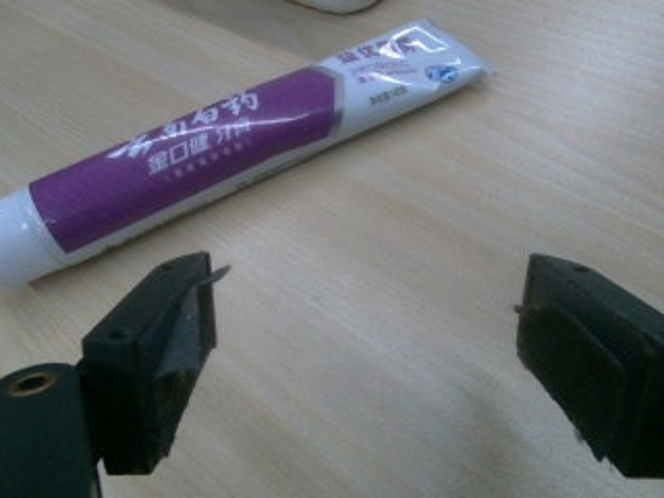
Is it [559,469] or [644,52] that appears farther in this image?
[644,52]

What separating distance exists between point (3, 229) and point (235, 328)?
77 millimetres

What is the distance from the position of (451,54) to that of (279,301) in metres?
0.123

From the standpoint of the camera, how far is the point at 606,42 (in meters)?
0.199

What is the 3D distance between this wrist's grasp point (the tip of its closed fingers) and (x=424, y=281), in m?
0.039

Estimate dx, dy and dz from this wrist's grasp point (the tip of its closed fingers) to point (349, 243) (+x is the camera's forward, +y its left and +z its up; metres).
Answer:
(0.042, 0.001, 0.008)

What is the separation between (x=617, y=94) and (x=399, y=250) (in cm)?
11.5

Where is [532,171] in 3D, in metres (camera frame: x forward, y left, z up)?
(0.164, -0.072, 0.028)

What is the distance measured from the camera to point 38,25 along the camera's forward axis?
25.7 cm

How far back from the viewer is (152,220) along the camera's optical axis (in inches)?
6.02

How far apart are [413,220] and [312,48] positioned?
0.112 m

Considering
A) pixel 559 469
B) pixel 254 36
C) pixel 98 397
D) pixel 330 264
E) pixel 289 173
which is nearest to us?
pixel 98 397

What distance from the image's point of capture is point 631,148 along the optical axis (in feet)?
0.542

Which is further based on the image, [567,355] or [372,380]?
[372,380]

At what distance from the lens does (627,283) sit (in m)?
0.137

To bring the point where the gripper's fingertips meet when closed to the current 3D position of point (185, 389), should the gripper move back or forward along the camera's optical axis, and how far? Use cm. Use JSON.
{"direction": "back", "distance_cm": 3.1}

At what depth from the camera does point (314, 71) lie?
169 millimetres

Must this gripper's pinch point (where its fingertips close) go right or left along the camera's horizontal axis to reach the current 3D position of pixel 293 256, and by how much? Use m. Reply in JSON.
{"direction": "left", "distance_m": 0.020}

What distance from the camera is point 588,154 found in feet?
0.542

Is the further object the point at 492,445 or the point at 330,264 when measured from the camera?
the point at 330,264

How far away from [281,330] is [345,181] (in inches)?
2.46

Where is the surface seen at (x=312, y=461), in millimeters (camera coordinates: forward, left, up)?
(118, 5, -56)

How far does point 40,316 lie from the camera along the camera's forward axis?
0.150 m

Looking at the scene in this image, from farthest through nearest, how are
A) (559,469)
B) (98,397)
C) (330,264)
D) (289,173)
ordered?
(289,173), (330,264), (559,469), (98,397)

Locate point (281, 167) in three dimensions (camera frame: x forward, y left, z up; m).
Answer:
(0.168, 0.019, 0.031)

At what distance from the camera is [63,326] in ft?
0.484

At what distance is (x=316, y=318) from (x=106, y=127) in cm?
13.7
